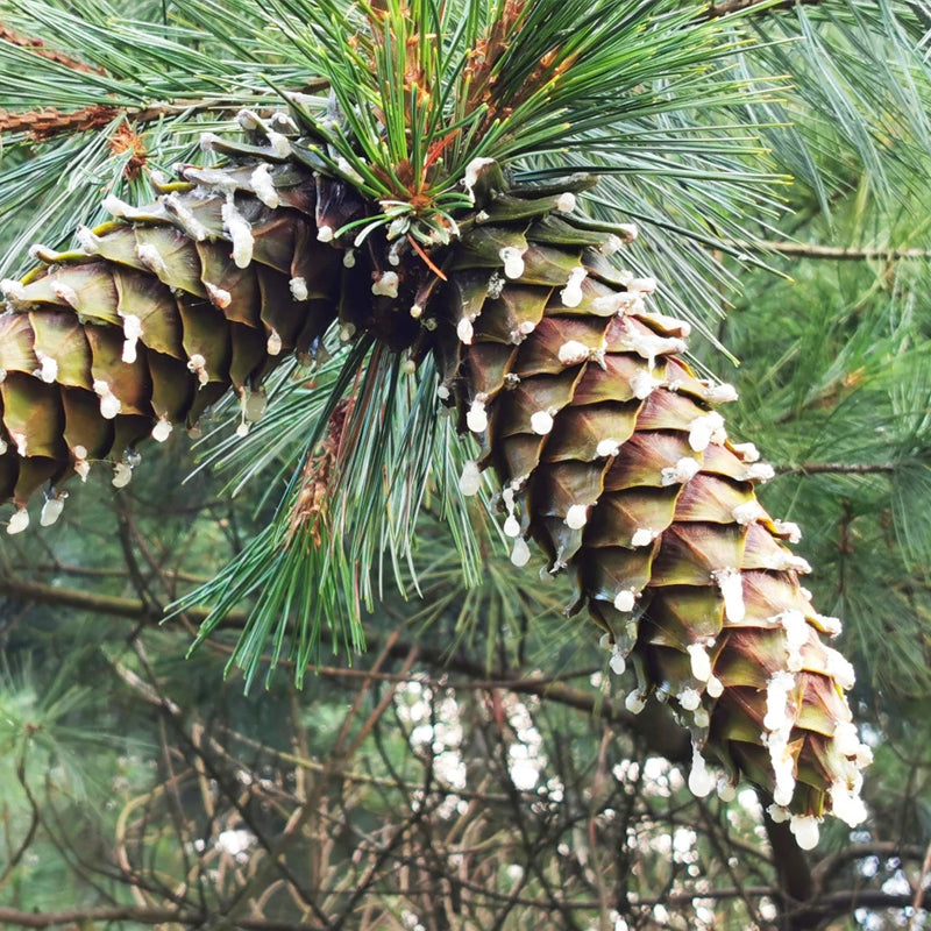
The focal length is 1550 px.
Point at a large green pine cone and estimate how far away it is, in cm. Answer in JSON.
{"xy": [649, 512], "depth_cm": 34.3}
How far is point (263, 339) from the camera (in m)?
0.364
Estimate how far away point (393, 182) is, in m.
0.351
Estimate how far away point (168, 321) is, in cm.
35.0
